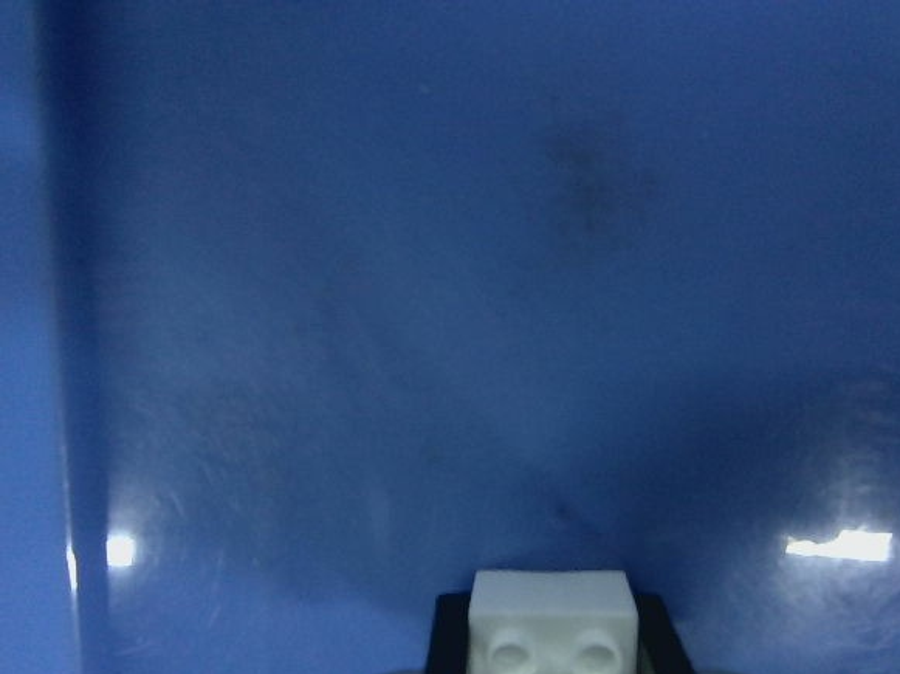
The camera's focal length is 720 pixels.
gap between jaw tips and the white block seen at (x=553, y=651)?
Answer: Approximately 3.0 centimeters
